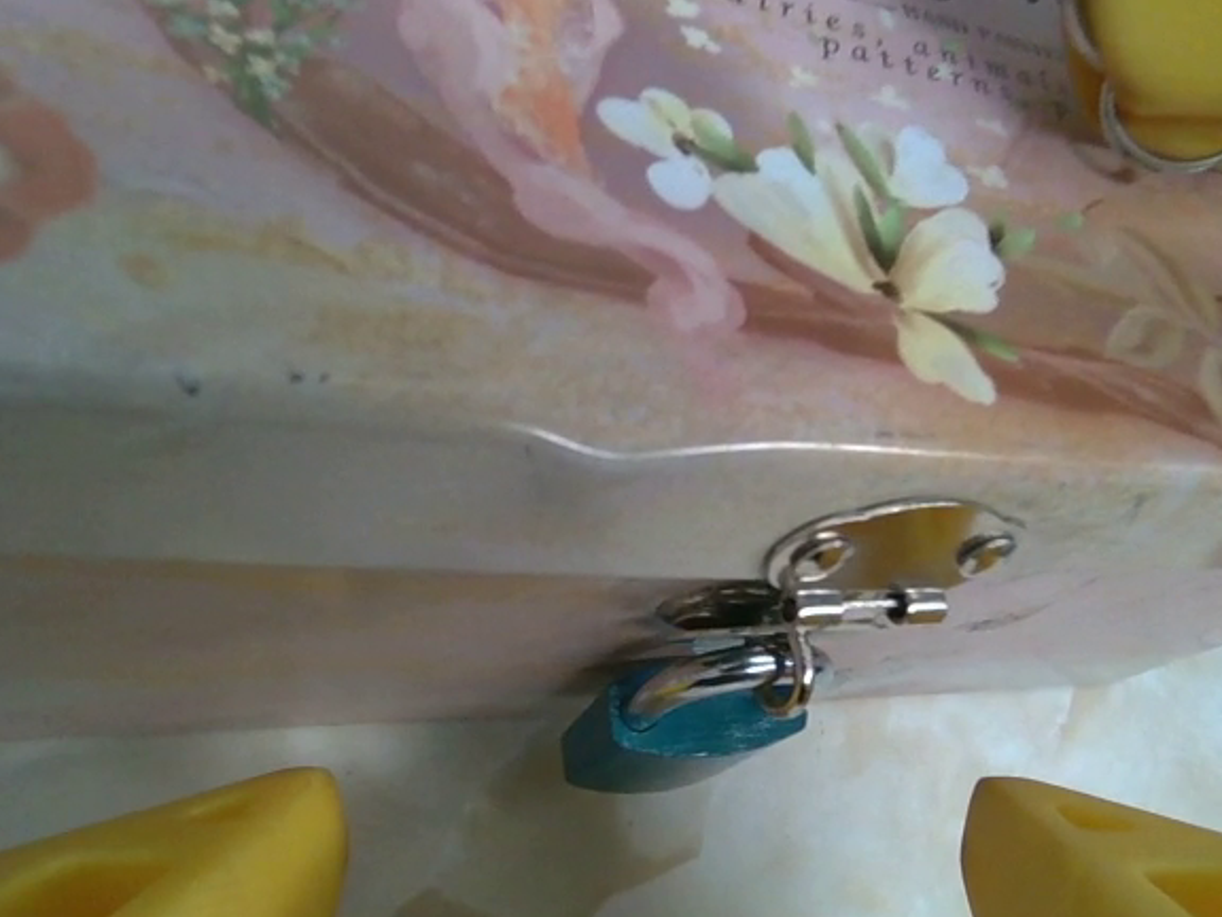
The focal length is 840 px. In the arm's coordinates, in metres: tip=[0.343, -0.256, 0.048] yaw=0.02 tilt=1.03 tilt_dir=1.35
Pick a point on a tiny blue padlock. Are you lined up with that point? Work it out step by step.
Tiny blue padlock: at (673, 722)
Going straight down, the gripper lands at: (572, 856)
Offset right in the image ≈ -0.001 m
Offset up in the image ≈ 0.008 m
Image right, in the arm's axes = (cos(yaw), sin(yaw)) = (cos(0.02), sin(0.02)) = (1.000, 0.020)
Image up, in the arm's axes = (-sin(yaw), cos(yaw)) = (-0.020, 1.000)
Move = offset right × image right + offset up × image up = -0.001 × (1.000, 0.020) + 0.008 × (-0.020, 1.000) = (-0.001, 0.008) m
New position = tip + move = (0.343, -0.256) + (-0.001, 0.008) = (0.342, -0.248) m
Distance to move = √((-0.001)² + 0.008²) = 0.008 m
Lined up (within 0.02 m)? 0.008 < 0.02, so yes
